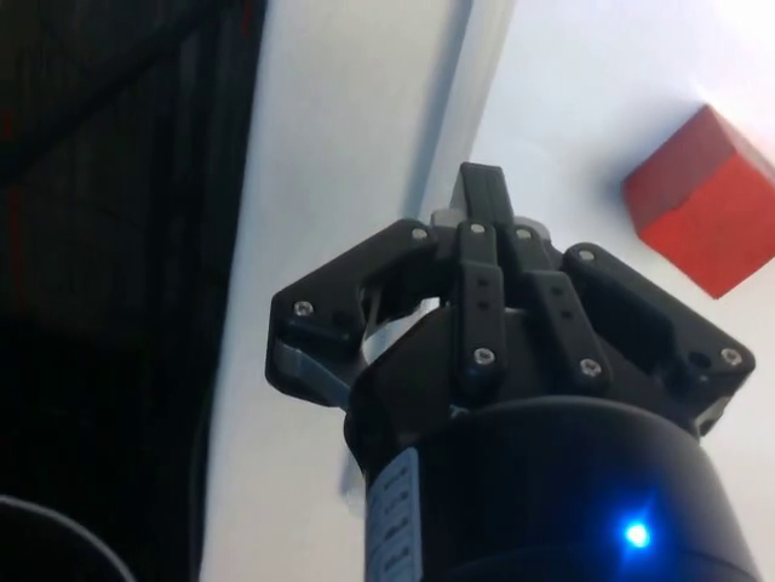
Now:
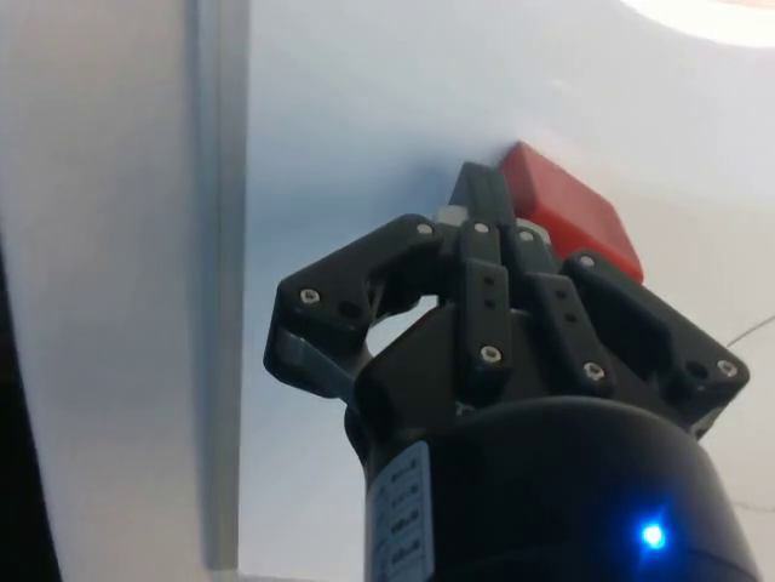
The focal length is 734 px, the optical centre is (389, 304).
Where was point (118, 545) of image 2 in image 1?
[274, 442]
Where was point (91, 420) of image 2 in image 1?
hidden
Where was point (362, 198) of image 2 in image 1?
[576, 140]
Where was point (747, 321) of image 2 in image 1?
out of view
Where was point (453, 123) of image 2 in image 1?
[674, 79]
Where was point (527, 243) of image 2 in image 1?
moved
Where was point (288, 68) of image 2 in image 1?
[542, 18]
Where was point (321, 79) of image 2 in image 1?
[567, 30]
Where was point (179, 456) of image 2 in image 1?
hidden
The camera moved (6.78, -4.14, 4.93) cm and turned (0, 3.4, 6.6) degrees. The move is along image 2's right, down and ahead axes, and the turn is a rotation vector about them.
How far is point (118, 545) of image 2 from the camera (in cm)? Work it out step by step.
Match in image 1: (274, 442)
Lens distortion: small
Without the rotation = (274, 442) rotated by (0, -3.4, -6.6) degrees = (246, 458)
Disparity in x = 246 - 118 = 128 px
Pixels from centre = 246 - 389 = -143 px
Depth = (focal length · move right - pixels from centre · move ahead) / disparity = (734 · 6.78 - (-143) · 4.93) / 128 = (4976.52 - (-704.99)) / 128 = 5681.51 / 128 = 44.4 cm
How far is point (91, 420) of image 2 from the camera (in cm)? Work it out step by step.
Match in image 1: hidden, so can't triangulate
Estimated depth ≈ 38.1 cm
